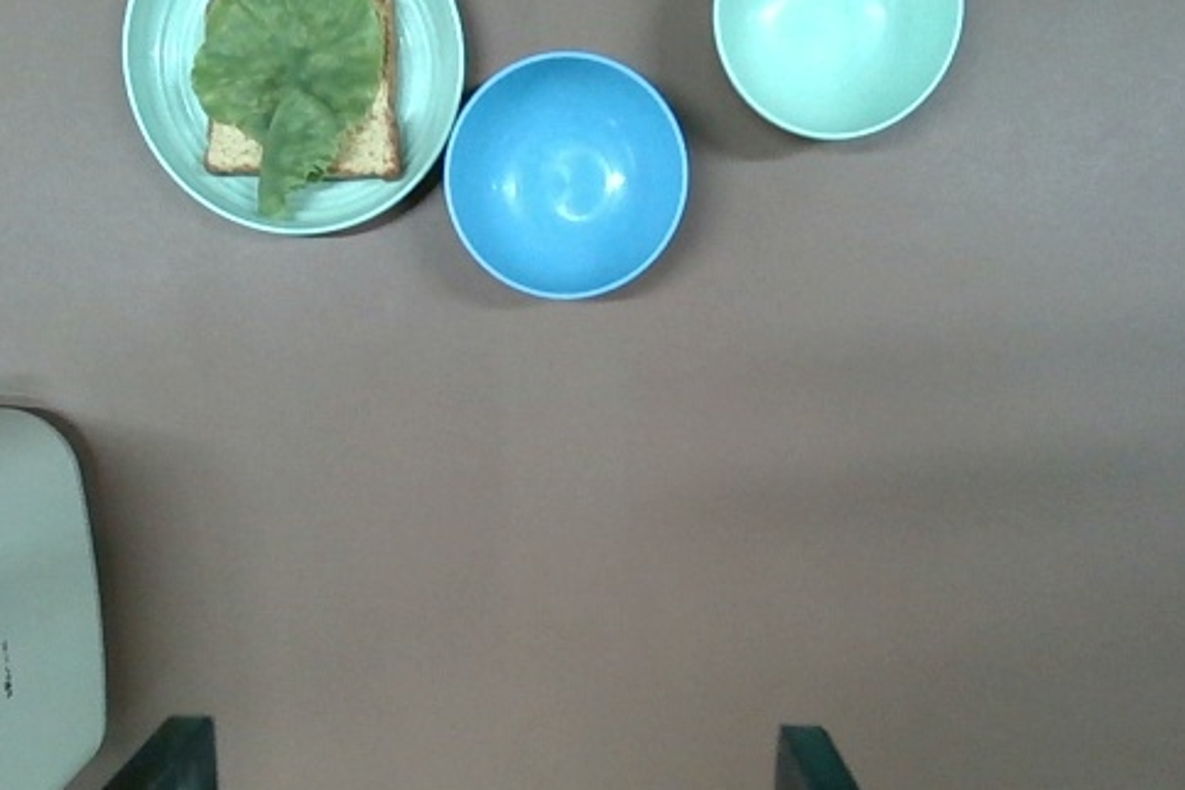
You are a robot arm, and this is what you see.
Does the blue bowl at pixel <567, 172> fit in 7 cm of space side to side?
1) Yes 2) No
2

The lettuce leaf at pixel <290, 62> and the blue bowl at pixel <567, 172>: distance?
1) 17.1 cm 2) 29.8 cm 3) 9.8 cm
1

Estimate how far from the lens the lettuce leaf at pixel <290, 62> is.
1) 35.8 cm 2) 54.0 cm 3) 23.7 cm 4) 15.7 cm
2

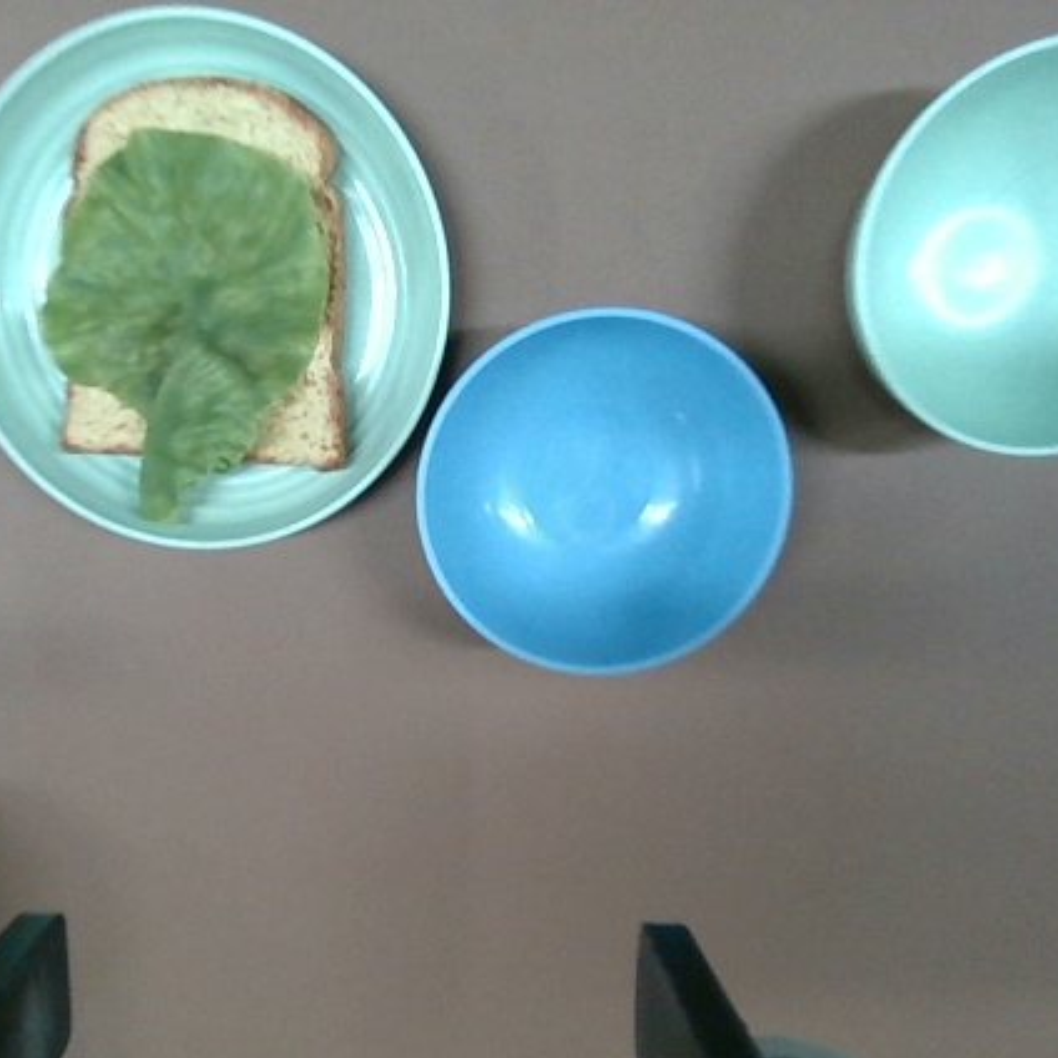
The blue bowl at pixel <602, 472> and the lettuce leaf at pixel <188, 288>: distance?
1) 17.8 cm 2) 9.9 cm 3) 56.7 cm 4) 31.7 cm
1

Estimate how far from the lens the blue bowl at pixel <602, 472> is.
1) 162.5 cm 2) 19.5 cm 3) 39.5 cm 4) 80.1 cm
3

